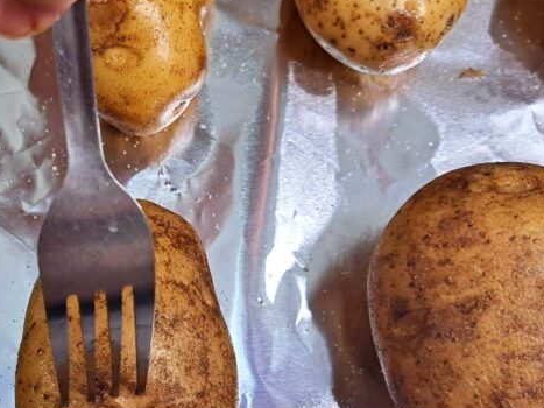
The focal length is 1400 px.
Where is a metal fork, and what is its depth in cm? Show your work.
Location: (93, 227)
Endpoints: (71, 9), (114, 393)
Span in the image = √((114 - 71)² + (393 - 9)²) = 386 px
Physical span ≈ 8.8 cm
Distance from the camera = focal length × physical span / span in the image = 1400 × 8.8 / 386 = 31.9 cm
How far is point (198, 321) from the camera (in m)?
0.334
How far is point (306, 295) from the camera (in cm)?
38.3
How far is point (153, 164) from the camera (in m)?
0.391
